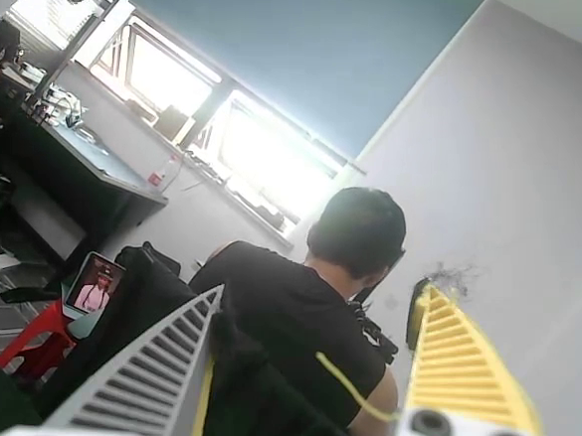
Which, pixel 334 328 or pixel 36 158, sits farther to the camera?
pixel 36 158

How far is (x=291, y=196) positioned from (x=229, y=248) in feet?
3.185

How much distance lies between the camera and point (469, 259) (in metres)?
1.585

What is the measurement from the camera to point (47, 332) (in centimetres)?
126.5

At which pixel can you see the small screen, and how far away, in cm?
(95,282), 129.8 cm

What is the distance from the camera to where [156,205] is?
185.8 centimetres

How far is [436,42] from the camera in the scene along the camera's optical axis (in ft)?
5.638

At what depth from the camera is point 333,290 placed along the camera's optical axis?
771mm

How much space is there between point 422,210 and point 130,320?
4.001 ft

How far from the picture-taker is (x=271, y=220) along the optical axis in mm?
1738

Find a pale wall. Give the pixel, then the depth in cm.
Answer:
(507, 178), 159.2 cm

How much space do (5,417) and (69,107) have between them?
158.1cm

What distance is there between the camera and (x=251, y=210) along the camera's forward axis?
175.0 cm

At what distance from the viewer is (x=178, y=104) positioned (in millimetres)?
1968

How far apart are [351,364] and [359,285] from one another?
17.5 centimetres

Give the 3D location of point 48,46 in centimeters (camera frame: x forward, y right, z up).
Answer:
(189.7, -103.8, 73.6)

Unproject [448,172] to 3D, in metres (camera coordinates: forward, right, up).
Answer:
(1.638, 0.561, 0.164)

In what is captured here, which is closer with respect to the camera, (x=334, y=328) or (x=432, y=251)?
(x=334, y=328)

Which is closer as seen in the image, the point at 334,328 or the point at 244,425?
the point at 244,425
